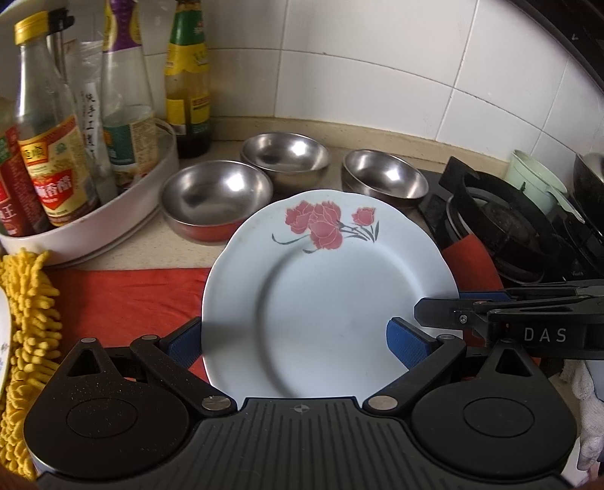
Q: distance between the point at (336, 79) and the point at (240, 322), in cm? 43.9 centimeters
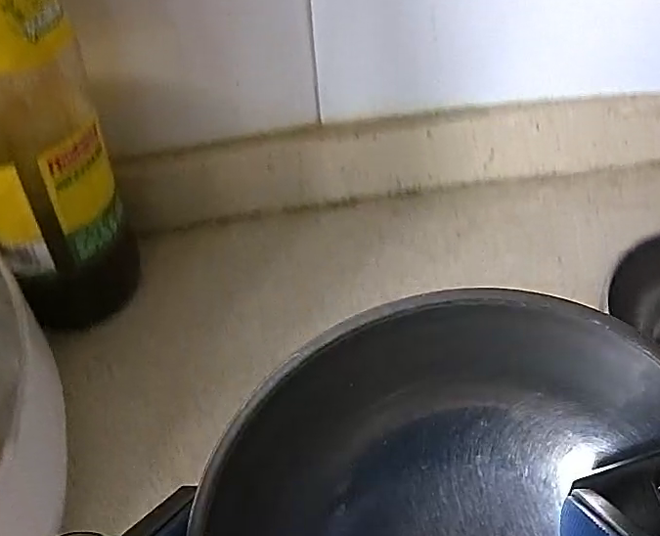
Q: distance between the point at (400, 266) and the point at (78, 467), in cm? 18.3 centimeters
